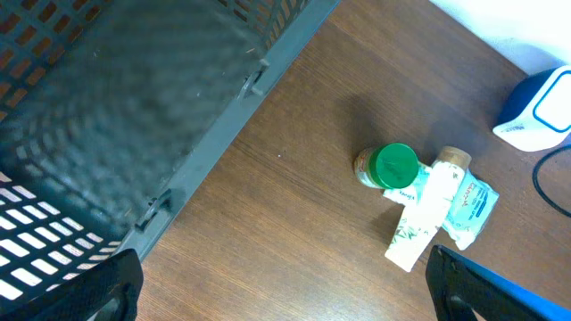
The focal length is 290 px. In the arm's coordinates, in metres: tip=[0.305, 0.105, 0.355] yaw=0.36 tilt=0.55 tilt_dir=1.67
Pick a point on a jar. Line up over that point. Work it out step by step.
Jar: pixel (385, 165)
Spot straight below the gripper: (248, 198)
Error right in the picture ≈ 0.186 m
Error up in the picture ≈ 0.052 m
Picture right, in the arm's axes = (cos(yaw), sin(yaw)) = (cos(0.36), sin(0.36)) = (0.936, 0.352)
Picture up, in the arm's axes = (-sin(yaw), cos(yaw)) = (-0.352, 0.936)
Move = error right * picture right + error up * picture up = 0.186 * (0.936, 0.352) + 0.052 * (-0.352, 0.936) = (0.156, 0.114) m
New position = tip + move = (0.305, 0.105) + (0.156, 0.114) = (0.461, 0.219) m
Length of the move = sqrt(0.156^2 + 0.114^2) = 0.193 m
Already lined up (within 0.02 m)? 0.193 >= 0.02, so no
